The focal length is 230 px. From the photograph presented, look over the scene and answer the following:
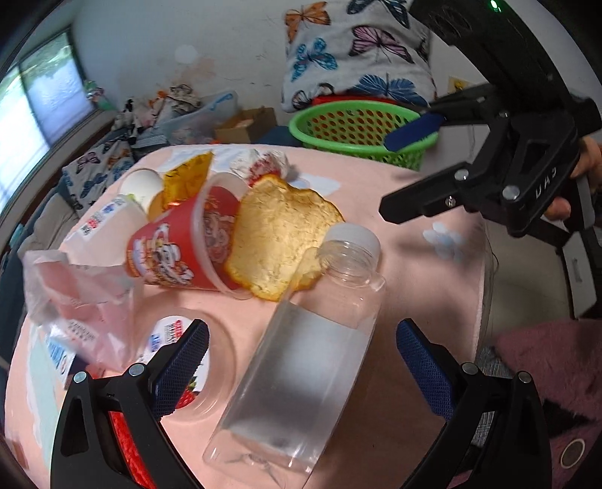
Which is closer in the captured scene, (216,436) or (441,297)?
(216,436)

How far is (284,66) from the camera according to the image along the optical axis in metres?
0.809

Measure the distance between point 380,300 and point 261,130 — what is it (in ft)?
3.584

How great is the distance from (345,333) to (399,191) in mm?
97

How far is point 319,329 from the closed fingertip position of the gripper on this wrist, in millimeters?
30

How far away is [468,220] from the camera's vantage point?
7.54 inches

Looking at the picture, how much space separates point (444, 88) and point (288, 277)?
1005 mm

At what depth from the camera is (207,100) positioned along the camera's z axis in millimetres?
1087

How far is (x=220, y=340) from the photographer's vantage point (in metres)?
0.161

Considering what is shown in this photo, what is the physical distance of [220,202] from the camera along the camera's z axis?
0.160 m

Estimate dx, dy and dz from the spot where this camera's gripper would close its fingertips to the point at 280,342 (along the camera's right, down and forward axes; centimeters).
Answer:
(-1.4, 2.4, 2.0)

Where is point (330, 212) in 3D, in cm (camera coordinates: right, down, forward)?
(2.1, -3.1, 16.3)

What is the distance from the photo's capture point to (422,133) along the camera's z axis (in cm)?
15.5

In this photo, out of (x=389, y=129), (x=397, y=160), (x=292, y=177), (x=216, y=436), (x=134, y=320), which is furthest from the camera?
(x=389, y=129)

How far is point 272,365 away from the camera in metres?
0.141

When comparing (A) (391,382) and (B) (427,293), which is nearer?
(A) (391,382)

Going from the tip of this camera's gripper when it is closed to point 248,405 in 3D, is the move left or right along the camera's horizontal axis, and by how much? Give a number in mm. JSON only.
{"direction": "left", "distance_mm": 34}

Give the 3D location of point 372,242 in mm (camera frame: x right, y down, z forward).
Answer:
(46, -9, 144)

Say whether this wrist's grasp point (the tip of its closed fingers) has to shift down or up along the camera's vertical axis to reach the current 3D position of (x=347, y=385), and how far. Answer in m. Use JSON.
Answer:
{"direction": "down", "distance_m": 0.046}

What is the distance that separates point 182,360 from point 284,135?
1.111 m

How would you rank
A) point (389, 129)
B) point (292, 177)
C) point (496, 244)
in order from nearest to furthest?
point (292, 177), point (389, 129), point (496, 244)

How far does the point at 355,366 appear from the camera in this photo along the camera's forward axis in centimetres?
13.4

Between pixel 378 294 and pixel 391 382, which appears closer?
pixel 391 382

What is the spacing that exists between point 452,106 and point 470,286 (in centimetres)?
14.2

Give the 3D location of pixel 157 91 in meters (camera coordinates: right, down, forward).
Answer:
(-1.030, -1.186, 1.104)

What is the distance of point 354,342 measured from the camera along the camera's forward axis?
0.143m

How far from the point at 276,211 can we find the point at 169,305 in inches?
5.12
